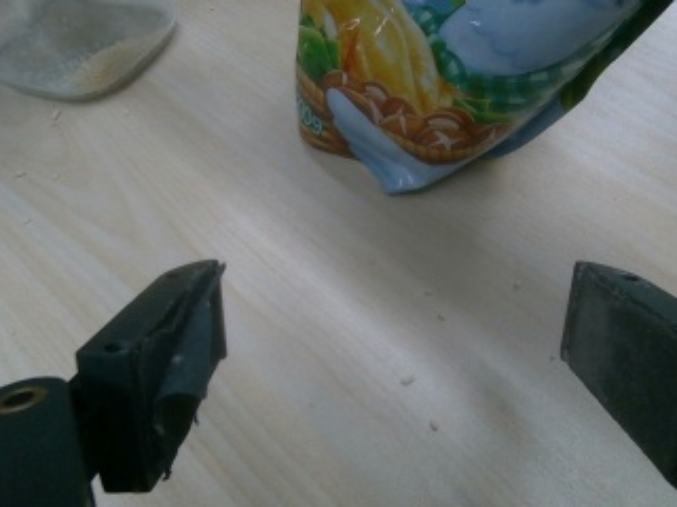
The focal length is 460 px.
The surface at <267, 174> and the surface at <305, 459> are 0.093 m apart.
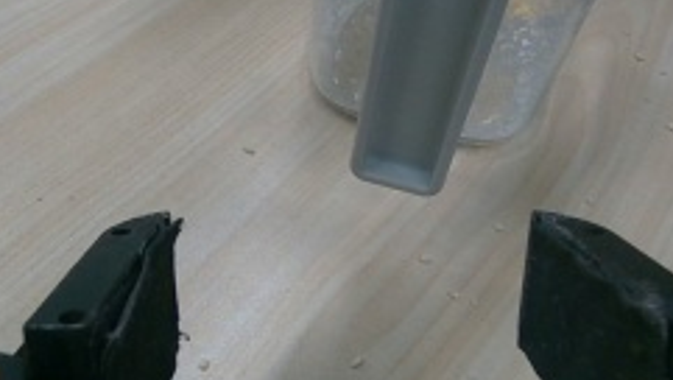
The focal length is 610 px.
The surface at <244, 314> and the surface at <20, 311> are 0.053 m apart.
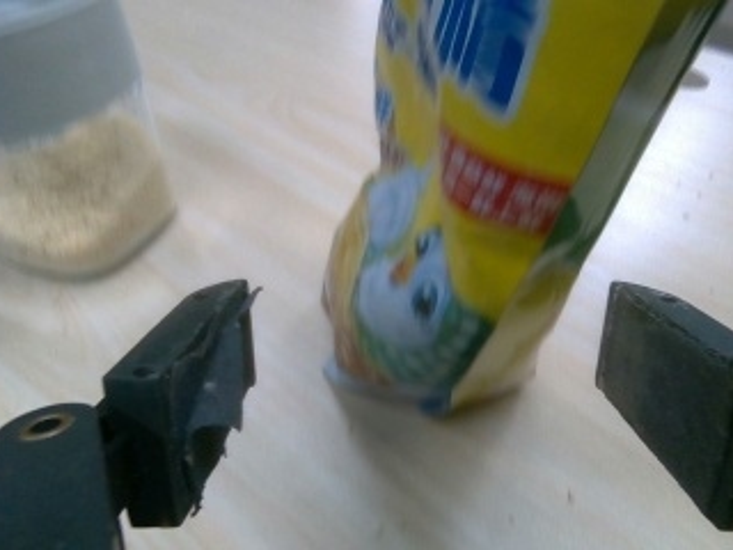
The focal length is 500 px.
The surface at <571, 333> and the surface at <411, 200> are 0.108 m apart.
